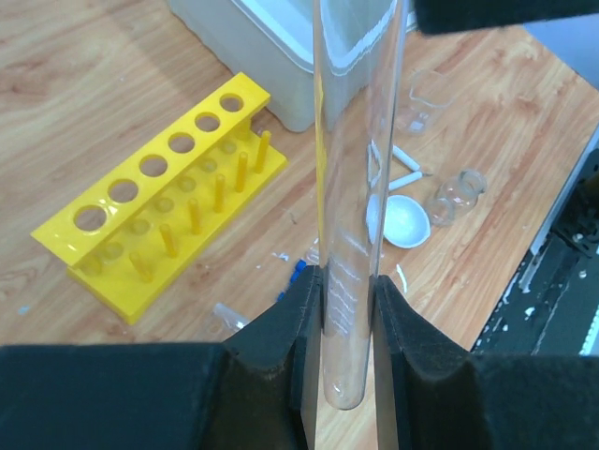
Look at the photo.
moving the white bowl at (408, 229) right: does that increase its distance from the gripper?
Yes

Moving 90 mm along the pointing direction, do the gripper's fingertips overshoot the white bowl at (408, 229)?
No

If the gripper's fingertips can travel only 100 mm, is the yellow tube rack at (204, 191) out of reach?
Yes

